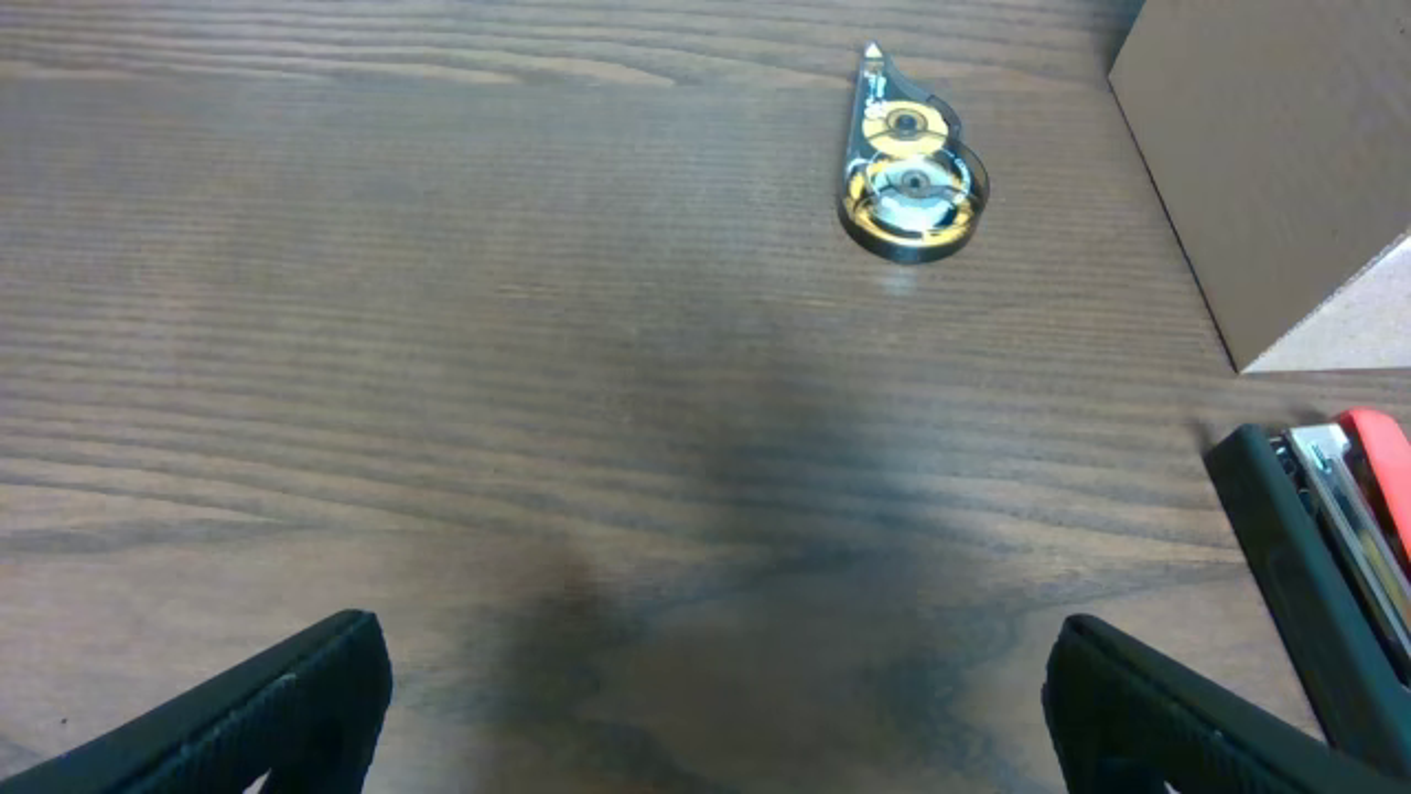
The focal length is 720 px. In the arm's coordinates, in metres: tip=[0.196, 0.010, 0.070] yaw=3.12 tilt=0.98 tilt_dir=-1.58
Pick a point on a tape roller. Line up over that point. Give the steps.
Tape roller: pixel (913, 195)
Where the gripper would land: (713, 719)
Offset right in the picture ≈ 0.062 m
Offset up in the picture ≈ 0.152 m
Picture right, in the arm's axes = (cos(yaw), sin(yaw)) = (cos(3.12), sin(3.12)) = (-1.000, 0.022)
Picture up, in the arm's axes = (-sin(yaw), cos(yaw)) = (-0.022, -1.000)
Move = offset right · picture right + offset up · picture up = 0.062 · (-1.000, 0.022) + 0.152 · (-0.022, -1.000) = (-0.065, -0.151) m
New position = tip + move = (0.196, 0.010) + (-0.065, -0.151) = (0.131, -0.141) m
Distance to move = √((-0.065)² + (-0.151)²) = 0.164 m
Lined up before the move (within 0.02 m)? 0.164 ≥ 0.02, so no
